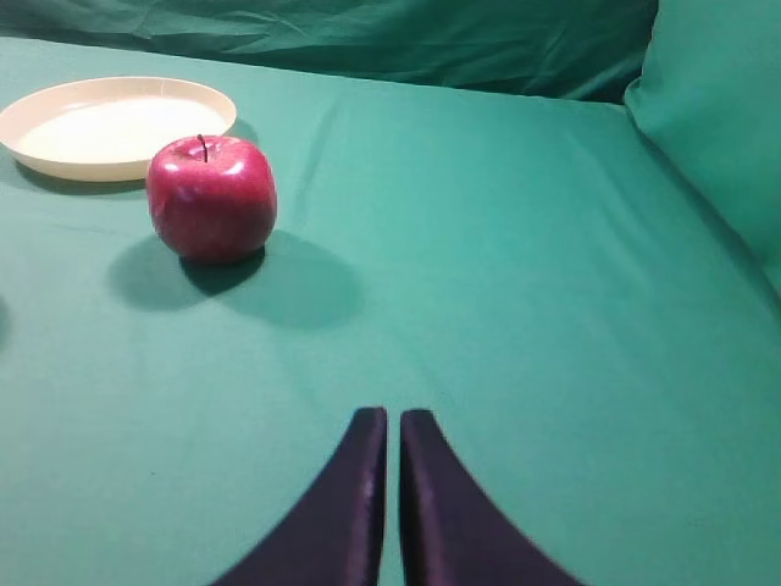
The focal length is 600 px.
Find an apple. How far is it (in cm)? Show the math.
Pixel: (210, 199)
Opposite edges: (149, 198), (276, 198)
Size in the image = 276 - 149 = 127 px
Physical size: about 7.2 cm
Distance = focal length * physical size / size in the image = 600 * 7.2 / 127 = 34.0 cm
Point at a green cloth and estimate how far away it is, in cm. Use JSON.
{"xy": [549, 307], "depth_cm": 37.2}
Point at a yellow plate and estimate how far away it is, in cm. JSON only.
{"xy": [117, 126], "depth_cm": 53.1}
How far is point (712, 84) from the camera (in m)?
0.490
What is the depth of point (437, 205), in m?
0.463
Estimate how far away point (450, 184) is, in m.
0.490
